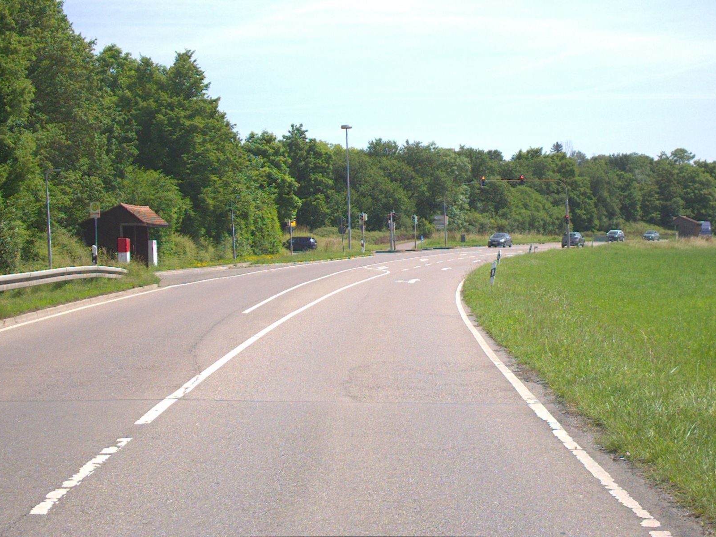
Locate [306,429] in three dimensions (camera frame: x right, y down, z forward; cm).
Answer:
(-41, 127, 1213)

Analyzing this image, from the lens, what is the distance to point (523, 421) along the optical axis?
13.0 metres

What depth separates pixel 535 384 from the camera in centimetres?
1626

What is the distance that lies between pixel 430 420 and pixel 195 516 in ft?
15.9

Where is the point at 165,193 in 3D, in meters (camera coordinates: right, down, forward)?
(-9.79, -3.82, 78.05)

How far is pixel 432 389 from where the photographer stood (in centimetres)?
1571

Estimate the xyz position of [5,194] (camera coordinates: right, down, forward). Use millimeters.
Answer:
(-12376, -2568, 53713)

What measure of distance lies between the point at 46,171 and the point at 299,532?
5038cm

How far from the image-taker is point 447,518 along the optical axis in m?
8.40

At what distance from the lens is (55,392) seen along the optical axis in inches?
591

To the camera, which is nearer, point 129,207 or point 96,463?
point 96,463

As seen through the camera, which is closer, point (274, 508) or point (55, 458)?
point (274, 508)

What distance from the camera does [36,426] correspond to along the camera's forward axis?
1234 centimetres

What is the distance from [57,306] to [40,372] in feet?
46.2

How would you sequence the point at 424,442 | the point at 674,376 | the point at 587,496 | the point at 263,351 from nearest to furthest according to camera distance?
1. the point at 587,496
2. the point at 424,442
3. the point at 674,376
4. the point at 263,351

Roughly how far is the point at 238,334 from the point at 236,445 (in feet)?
41.2

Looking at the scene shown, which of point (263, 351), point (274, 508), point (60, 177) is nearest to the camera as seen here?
point (274, 508)

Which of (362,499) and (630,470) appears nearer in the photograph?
(362,499)

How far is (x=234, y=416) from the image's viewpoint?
509 inches

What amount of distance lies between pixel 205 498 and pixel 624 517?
2412 millimetres

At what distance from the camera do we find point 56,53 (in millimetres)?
68037

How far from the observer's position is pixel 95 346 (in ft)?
70.5

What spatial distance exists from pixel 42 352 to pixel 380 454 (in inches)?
418
